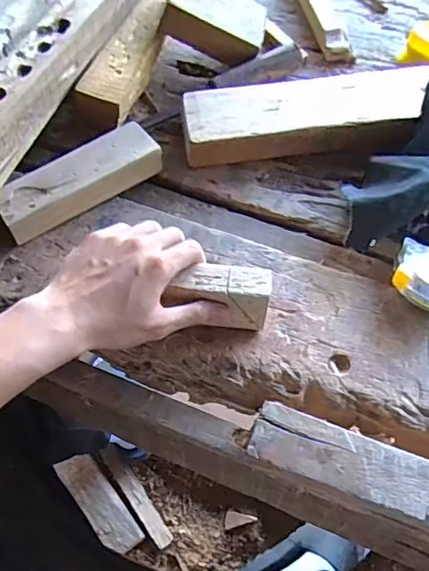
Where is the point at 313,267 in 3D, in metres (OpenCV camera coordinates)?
(0.094, -0.015, 0.500)

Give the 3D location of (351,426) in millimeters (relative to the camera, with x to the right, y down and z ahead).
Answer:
(115, 120, 425)

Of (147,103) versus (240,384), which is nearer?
(240,384)

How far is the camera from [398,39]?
0.667m

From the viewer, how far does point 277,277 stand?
489mm

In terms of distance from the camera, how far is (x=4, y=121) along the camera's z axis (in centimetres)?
46.4

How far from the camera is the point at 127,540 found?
3.068ft

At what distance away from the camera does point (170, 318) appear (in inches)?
15.63

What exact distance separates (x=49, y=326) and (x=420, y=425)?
1.008 feet

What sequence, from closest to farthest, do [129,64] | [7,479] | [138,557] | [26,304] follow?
[26,304]
[7,479]
[129,64]
[138,557]

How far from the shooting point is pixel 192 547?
3.167 ft

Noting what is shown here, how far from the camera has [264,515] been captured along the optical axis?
3.201 ft

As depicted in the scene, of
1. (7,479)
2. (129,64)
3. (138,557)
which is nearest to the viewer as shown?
(7,479)

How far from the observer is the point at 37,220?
0.487 meters

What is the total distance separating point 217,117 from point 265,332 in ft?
0.765

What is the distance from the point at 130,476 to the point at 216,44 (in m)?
0.825

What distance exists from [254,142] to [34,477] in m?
0.414

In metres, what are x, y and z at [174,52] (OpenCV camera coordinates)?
(-0.051, -0.280, 0.652)

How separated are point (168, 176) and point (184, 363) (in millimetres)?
216

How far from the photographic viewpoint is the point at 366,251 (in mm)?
501

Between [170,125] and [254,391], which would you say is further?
[170,125]

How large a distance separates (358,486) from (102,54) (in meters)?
0.502

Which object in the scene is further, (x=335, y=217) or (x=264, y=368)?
(x=335, y=217)
